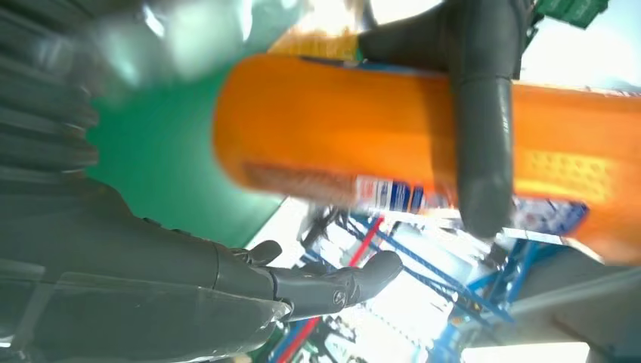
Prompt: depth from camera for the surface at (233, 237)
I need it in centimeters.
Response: Around 76.0 cm.

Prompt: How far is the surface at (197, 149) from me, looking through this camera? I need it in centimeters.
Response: About 48.9 cm.

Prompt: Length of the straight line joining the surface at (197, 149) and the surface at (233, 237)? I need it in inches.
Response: Around 12.7 in, point to point.

